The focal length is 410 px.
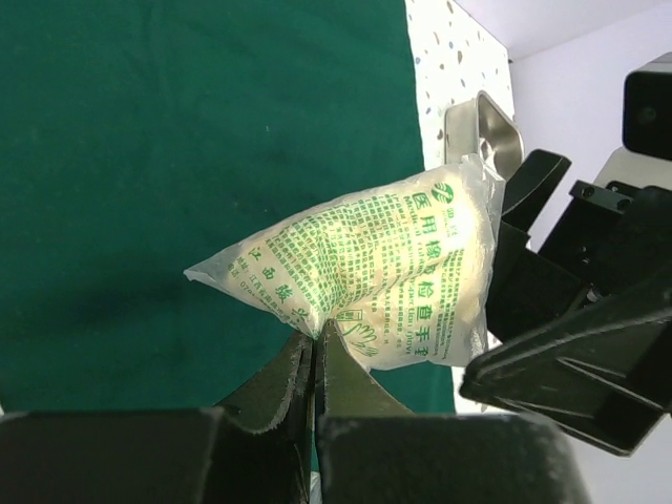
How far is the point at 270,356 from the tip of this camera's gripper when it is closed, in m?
0.136

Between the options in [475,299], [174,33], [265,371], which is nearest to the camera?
[265,371]

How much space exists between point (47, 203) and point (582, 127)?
2.568 ft

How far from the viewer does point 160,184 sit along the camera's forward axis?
0.226 meters

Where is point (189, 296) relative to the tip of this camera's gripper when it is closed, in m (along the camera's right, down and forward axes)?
(-0.079, -0.001, 0.084)

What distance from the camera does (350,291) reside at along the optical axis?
0.135 metres

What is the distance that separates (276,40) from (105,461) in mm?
323

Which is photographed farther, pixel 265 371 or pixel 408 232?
pixel 408 232

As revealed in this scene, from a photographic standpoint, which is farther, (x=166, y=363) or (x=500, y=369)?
(x=166, y=363)

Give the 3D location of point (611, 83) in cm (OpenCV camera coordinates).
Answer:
(44.8, -28.7, 67.4)

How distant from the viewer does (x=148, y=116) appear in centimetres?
22.4

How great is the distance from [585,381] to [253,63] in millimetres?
271

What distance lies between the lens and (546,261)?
20.6 cm

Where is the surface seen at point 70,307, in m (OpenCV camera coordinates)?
(-0.127, 0.024, 0.189)

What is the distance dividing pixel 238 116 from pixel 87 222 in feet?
0.389

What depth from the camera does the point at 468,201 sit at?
0.151m

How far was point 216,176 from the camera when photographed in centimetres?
25.3

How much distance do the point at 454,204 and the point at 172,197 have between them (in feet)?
0.525

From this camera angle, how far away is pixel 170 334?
0.223 meters

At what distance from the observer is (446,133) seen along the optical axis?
1.650 ft

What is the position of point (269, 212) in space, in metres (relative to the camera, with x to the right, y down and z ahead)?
(-0.050, -0.029, 0.281)

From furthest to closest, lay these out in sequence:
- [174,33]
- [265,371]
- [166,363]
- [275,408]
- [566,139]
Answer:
[566,139]
[174,33]
[166,363]
[265,371]
[275,408]

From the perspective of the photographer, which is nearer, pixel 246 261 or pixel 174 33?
pixel 246 261

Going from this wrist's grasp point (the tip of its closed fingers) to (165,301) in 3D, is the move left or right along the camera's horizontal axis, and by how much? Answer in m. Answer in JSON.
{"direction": "left", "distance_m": 0.088}

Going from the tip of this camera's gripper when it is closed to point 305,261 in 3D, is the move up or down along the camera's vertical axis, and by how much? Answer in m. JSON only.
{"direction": "up", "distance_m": 0.022}

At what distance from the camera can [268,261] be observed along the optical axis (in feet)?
0.411

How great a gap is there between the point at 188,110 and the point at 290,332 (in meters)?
0.156
